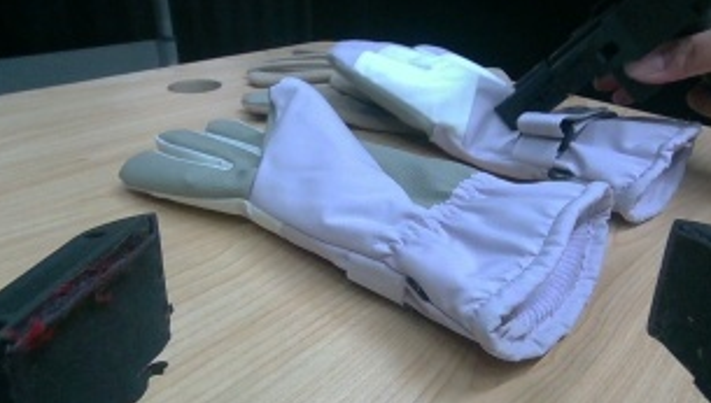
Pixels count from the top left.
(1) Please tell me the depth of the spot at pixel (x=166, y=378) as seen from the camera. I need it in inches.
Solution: 6.6 inches
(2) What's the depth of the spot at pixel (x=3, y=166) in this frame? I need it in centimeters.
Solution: 31.7 centimeters
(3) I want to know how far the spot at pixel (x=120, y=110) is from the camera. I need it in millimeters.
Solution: 417 millimeters
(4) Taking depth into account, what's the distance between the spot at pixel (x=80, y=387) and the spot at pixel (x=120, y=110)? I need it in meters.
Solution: 0.396 meters
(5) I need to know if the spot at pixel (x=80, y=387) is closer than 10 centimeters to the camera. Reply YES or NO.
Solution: YES
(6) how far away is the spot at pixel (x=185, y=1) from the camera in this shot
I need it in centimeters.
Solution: 122.2 centimeters
